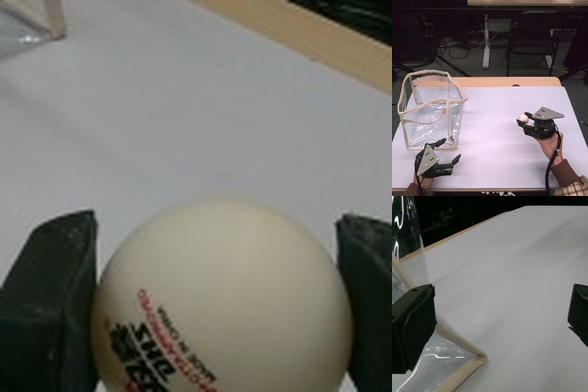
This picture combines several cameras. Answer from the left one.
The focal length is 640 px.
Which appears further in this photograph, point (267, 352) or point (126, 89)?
point (126, 89)

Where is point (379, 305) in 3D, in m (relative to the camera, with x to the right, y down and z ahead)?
(0.024, 0.015, 0.084)

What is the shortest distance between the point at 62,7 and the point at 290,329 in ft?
1.282

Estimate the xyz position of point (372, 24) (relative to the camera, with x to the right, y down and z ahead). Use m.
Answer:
(0.486, -0.471, 1.804)

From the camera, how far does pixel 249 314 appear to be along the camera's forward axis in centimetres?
8.1

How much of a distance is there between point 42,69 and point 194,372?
1.058ft

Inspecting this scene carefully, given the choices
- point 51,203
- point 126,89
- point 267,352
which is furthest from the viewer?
point 126,89

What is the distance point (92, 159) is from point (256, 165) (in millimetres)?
83

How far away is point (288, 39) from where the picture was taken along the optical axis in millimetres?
474

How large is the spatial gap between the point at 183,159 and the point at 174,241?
0.783 feet

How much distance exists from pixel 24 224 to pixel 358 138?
18.5cm

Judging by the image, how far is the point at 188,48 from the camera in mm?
408

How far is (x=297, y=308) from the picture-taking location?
83 millimetres

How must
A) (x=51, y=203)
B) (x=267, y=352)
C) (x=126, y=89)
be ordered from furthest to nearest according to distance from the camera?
(x=126, y=89) > (x=51, y=203) > (x=267, y=352)

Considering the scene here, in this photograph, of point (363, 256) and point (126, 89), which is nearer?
point (363, 256)

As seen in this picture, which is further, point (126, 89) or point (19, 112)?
point (126, 89)

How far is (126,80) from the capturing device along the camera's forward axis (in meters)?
0.373

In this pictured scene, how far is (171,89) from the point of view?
37.1cm

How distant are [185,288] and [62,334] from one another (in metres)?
0.018

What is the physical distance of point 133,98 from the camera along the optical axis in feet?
1.187

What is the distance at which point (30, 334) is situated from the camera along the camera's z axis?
0.070 metres

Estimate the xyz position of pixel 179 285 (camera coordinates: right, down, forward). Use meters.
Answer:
(-0.002, 0.012, 0.083)

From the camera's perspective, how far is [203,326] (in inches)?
3.16
